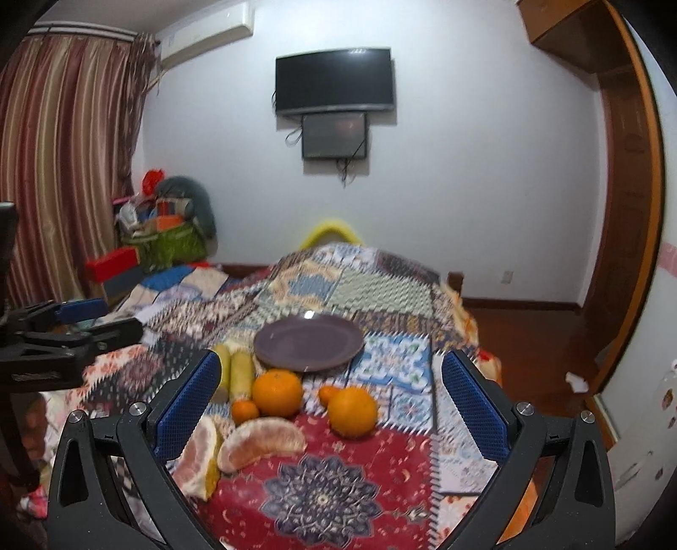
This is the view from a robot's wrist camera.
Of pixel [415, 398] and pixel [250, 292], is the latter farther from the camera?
yes
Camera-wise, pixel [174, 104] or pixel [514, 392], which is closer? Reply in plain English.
Closer: pixel [514, 392]
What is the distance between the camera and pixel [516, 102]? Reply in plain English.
It's roughly 107 cm from the lens.
